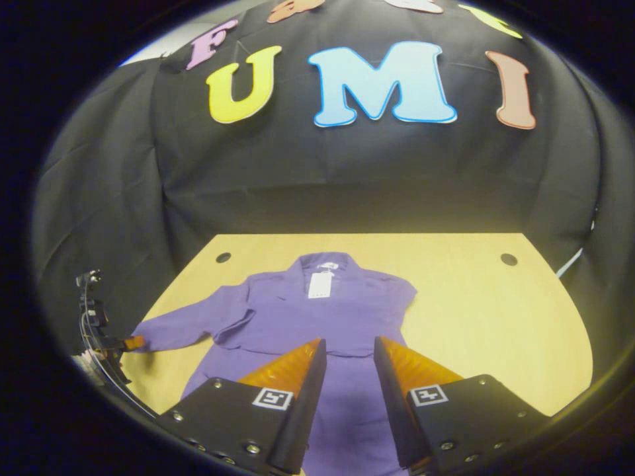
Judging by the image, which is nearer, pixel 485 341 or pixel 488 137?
pixel 485 341

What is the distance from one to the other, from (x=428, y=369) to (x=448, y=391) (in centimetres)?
3.1

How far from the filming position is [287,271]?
19.53 inches

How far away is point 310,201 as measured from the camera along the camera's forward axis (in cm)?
65.1

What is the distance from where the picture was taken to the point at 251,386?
0.241 ft

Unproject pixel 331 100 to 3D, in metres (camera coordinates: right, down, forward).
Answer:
(0.021, -0.402, 0.441)

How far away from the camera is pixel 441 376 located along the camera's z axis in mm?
73

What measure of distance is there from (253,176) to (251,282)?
391 millimetres

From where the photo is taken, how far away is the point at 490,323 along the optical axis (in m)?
0.277

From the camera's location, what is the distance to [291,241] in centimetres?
67.8

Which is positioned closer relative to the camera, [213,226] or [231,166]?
[231,166]

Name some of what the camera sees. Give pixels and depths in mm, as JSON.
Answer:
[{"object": "wooden table", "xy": [493, 330], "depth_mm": 261}, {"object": "purple garment", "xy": [334, 317], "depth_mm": 356}, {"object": "black cloth wall", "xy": [354, 178], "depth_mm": 560}]

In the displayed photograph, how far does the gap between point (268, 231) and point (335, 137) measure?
1.471 feet

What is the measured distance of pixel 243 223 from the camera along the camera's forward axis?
2.642ft

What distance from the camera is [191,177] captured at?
29.99 inches

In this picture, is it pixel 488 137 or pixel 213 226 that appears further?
pixel 213 226

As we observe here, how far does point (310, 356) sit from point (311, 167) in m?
0.561

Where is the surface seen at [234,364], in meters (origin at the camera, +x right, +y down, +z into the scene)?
(-0.161, 0.255, 0.302)
